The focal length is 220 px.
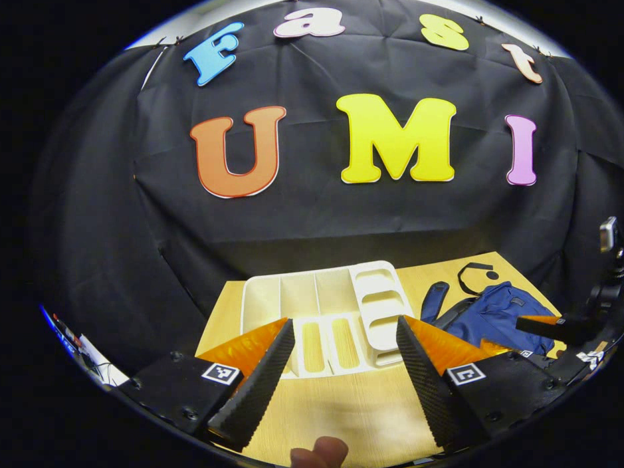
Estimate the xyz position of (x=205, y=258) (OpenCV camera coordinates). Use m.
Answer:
(-0.403, 0.100, 0.714)

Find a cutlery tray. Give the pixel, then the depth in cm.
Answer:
(325, 312), 52.4 cm

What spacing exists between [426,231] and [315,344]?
1.664ft

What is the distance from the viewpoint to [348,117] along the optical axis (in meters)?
0.484

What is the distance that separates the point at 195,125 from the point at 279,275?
584 millimetres

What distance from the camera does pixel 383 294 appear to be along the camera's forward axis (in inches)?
15.22

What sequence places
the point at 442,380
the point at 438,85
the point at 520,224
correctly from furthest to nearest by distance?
the point at 520,224, the point at 438,85, the point at 442,380

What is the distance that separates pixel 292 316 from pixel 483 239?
2.408 ft

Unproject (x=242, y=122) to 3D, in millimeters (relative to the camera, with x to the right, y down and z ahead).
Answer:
(-218, -360, 511)

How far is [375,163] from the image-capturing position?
0.536 m

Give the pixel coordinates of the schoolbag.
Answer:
[498,312]

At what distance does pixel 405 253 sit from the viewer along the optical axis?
65.1 centimetres

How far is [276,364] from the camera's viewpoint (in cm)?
9.6

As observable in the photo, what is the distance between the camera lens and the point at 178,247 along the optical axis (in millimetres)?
696

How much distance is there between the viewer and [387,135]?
0.492 metres

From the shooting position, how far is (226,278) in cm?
75.6

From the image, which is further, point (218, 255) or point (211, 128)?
point (218, 255)

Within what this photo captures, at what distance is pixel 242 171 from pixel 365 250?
1.543 ft

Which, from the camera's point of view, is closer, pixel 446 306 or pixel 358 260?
pixel 446 306
